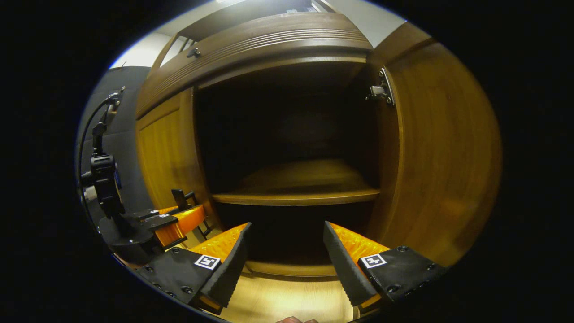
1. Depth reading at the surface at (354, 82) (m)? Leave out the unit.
0.212
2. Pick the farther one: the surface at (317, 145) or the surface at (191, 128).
surface at (317, 145)
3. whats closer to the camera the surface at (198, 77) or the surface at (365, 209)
surface at (198, 77)
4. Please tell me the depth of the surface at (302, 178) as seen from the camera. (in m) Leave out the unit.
0.290
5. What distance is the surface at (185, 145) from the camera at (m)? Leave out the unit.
0.197
